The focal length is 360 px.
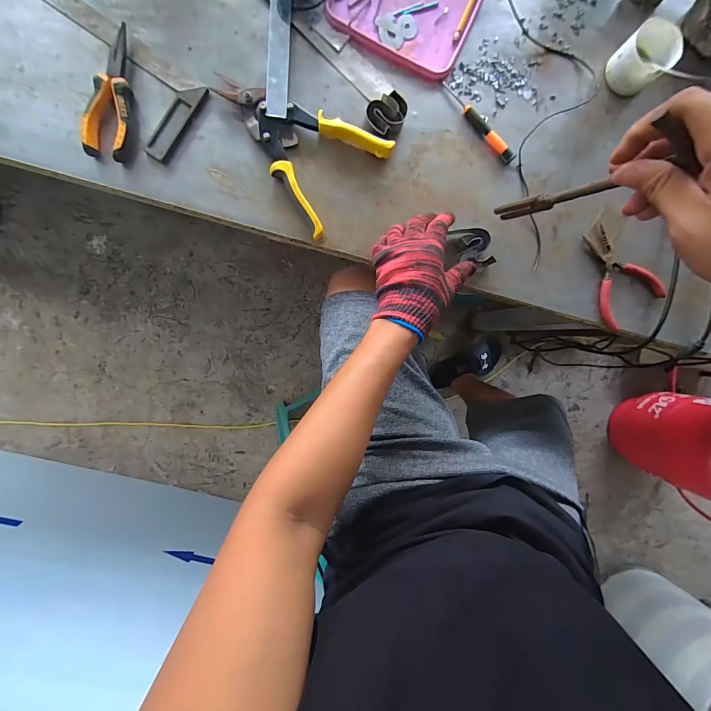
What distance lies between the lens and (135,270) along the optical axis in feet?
3.866

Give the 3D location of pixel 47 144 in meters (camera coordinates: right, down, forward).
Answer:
(-0.392, -0.268, 0.460)

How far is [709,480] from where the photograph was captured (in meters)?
1.018

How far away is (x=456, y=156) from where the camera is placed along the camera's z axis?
49.5cm

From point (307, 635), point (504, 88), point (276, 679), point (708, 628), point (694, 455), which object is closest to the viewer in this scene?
point (276, 679)

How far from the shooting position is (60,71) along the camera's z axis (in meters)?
0.451

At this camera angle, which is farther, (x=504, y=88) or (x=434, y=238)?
(x=504, y=88)

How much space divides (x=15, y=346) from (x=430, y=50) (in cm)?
141.2

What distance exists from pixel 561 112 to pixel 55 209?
4.624 ft

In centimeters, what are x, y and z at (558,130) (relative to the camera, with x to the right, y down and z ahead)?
(28.5, -31.7, 50.9)

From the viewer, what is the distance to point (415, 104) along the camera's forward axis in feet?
1.616

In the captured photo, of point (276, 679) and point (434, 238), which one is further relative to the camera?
point (434, 238)

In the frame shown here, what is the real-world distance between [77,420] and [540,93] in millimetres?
1459

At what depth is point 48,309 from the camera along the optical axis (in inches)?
46.26

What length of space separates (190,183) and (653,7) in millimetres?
705

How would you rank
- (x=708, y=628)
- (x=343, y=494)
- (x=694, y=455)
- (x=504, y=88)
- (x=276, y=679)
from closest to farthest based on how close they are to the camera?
(x=276, y=679)
(x=343, y=494)
(x=504, y=88)
(x=694, y=455)
(x=708, y=628)

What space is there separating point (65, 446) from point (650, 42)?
1.671 metres

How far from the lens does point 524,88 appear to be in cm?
50.2

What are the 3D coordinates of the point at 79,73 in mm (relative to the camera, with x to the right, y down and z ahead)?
(-348, -355, 455)

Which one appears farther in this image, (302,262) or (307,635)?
(302,262)

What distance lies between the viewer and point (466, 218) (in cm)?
50.3

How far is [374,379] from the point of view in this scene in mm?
379

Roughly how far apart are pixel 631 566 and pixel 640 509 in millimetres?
230
